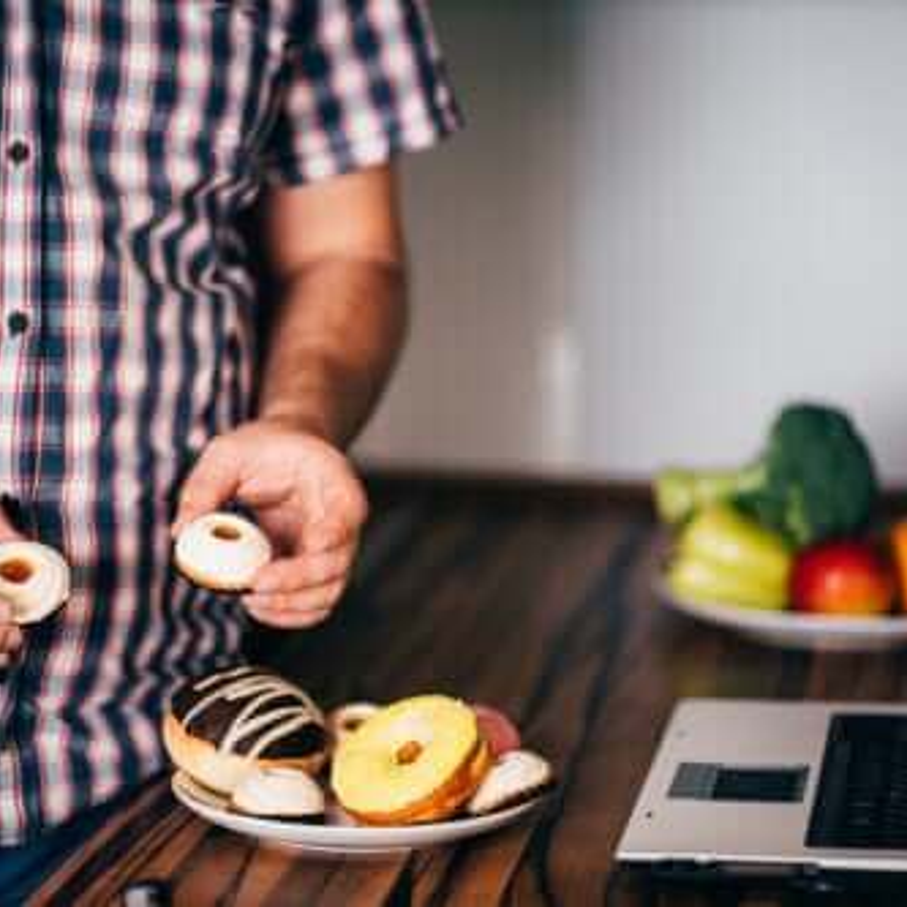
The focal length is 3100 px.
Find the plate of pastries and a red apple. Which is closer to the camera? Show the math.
Plate of pastries: pixel (347, 766), depth ≈ 167.2 cm
Red apple: pixel (842, 578), depth ≈ 207.2 cm
Compare the depths: 167.2 < 207.2
Answer: plate of pastries
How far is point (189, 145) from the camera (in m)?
1.84
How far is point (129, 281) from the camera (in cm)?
181.8
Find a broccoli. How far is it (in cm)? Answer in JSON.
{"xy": [788, 480], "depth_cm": 215.0}
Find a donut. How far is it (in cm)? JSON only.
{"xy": [243, 725], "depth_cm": 168.9}
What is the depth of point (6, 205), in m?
1.78
